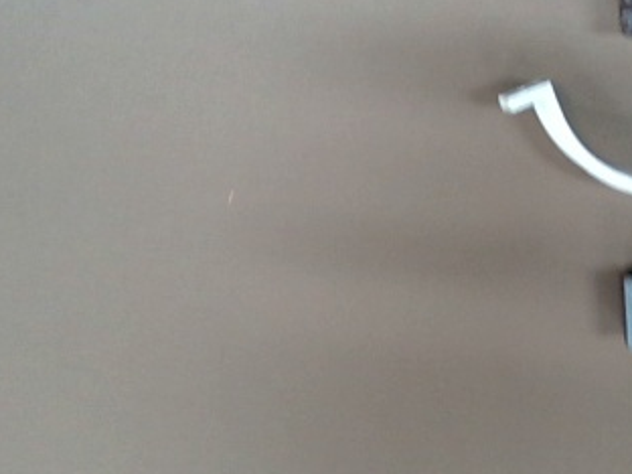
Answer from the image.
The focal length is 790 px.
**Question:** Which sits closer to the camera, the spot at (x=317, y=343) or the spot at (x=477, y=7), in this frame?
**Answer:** spot at (x=477, y=7)

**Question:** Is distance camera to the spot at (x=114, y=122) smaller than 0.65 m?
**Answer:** yes

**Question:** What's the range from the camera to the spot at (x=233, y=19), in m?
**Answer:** 0.447

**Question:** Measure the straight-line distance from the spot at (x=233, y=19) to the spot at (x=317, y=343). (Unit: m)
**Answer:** 0.200

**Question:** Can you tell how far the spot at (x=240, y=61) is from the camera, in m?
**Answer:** 0.453

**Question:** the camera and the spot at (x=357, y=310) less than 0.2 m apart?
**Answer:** no

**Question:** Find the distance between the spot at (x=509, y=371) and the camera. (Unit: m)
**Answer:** 0.496

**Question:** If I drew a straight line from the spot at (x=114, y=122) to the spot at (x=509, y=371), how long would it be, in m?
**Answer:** 0.284

